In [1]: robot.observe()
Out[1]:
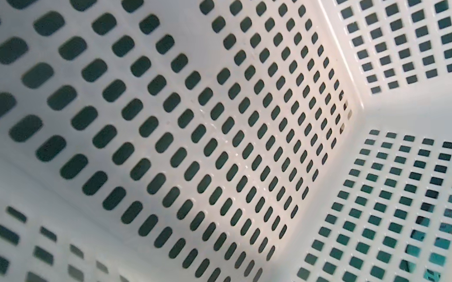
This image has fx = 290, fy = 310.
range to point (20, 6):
12.7 cm
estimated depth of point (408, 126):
22.2 cm
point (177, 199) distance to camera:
16.8 cm
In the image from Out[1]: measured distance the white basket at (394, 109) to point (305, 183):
10.7 cm
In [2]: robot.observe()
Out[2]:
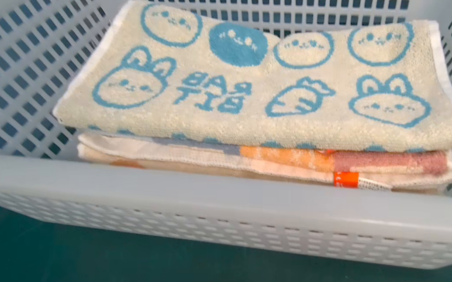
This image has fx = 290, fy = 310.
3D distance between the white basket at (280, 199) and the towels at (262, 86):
12.3 cm
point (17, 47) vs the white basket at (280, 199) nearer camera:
the white basket at (280, 199)
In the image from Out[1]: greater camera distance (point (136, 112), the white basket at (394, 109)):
the white basket at (394, 109)
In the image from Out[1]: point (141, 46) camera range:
15.4 cm
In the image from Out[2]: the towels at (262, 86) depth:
20.8 cm
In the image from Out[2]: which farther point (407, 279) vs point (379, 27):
point (379, 27)
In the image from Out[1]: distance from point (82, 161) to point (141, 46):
5.6 cm
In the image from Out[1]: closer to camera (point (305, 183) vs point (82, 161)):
point (82, 161)
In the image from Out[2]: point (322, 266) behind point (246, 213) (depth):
6.4 cm
